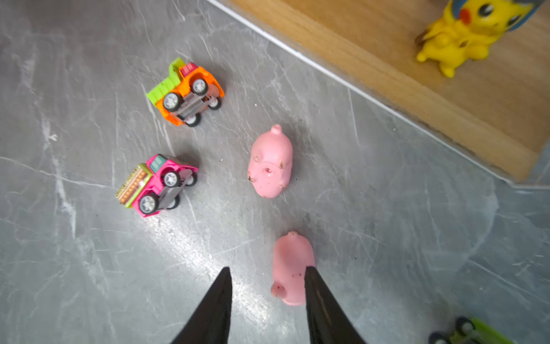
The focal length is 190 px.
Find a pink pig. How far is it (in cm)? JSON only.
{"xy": [270, 166], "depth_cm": 12.6}
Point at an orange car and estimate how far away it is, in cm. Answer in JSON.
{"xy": [190, 91], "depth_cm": 14.0}
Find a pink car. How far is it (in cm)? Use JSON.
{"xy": [149, 191], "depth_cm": 14.0}
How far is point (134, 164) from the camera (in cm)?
16.6
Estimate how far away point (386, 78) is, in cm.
14.7
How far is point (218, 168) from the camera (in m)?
0.162
